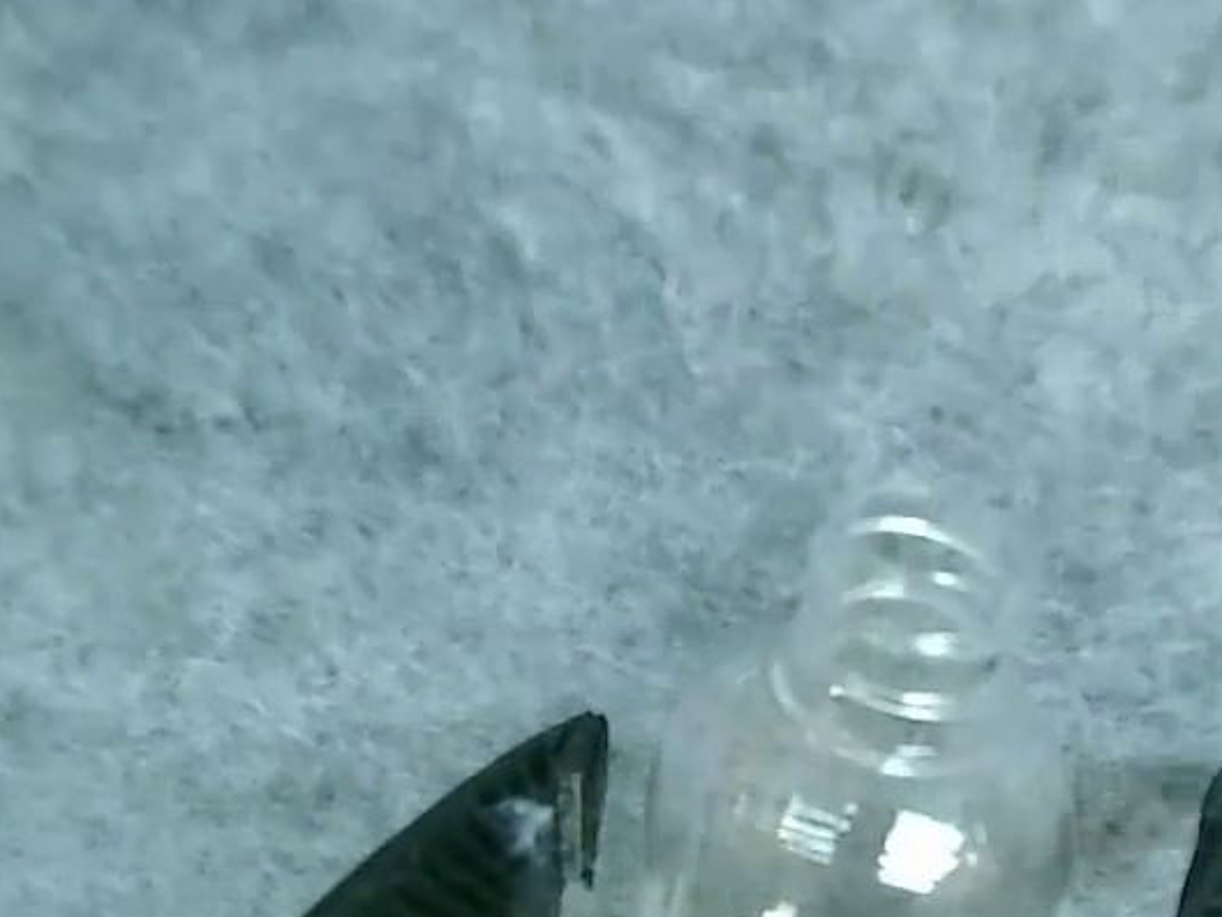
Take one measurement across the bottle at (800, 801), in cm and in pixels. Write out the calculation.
Real size ≈ 4.9 cm
Opposite edges: (652, 782), (1071, 837)
Size in pixels = sqrt((1071 - 652)^2 + (837 - 782)^2) = 423 px
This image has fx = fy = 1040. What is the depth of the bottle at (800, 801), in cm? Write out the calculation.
Depth = focal length * real size / size in pixels = 1040 * 4.9 / 423 = 12.0 cm
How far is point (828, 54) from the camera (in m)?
0.088
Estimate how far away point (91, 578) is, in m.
0.125
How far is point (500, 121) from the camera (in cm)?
9.4
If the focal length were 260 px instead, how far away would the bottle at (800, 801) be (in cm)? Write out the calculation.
Depth = focal length * real size / size in pixels = 260 * 4.9 / 423 = 3.0 cm
